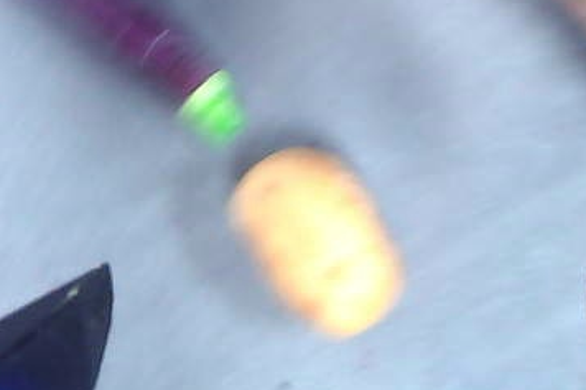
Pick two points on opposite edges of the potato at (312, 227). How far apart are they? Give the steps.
Physical size ≈ 9.2 cm
Edge pixels: (270, 157), (371, 324)
Apparent size = √((371 - 270)² + (324 - 157)²) = 195 px
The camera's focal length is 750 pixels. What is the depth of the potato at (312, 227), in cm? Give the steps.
Distance from the camera = focal length × physical size / apparent size = 750 × 9.2 / 195 = 35.4 cm
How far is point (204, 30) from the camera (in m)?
0.41
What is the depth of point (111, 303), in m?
0.12
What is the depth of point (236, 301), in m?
0.38
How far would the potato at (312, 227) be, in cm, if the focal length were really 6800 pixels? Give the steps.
Distance from the camera = focal length × physical size / apparent size = 6800 × 9.2 / 195 = 320.8 cm
